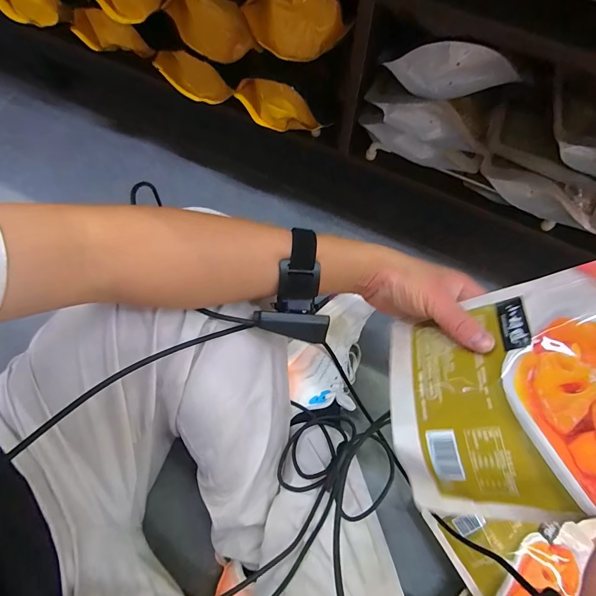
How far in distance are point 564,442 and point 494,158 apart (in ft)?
1.081

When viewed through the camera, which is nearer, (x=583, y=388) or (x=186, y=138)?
(x=583, y=388)

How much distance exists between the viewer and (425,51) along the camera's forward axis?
38.0 cm

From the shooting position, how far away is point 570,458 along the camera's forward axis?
22.4 cm

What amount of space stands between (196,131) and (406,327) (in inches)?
21.74

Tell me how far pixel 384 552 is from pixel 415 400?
236mm

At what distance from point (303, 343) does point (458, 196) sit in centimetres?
31.0

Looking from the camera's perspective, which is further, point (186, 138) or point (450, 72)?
point (186, 138)

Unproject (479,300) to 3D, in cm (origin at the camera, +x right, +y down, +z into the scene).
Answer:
(15.3, 0.2, 29.2)

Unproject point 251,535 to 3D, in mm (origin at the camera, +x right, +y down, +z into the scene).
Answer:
(-54, 276, 406)

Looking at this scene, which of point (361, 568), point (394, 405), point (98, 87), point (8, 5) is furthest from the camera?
point (98, 87)

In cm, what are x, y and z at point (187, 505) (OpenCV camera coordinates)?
(-15.2, 28.8, 48.5)

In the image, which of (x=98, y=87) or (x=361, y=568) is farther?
(x=98, y=87)

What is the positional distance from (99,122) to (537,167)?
2.523 feet

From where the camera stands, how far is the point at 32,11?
51.5 centimetres

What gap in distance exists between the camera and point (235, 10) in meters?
0.383

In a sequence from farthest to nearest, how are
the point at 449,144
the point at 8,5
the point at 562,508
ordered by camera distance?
the point at 8,5
the point at 449,144
the point at 562,508

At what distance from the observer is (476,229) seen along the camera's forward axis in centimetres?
53.0

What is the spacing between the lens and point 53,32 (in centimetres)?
61.5

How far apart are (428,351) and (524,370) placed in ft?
0.238

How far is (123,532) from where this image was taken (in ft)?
1.123

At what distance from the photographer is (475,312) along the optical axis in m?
0.290

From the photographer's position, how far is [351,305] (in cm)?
47.6
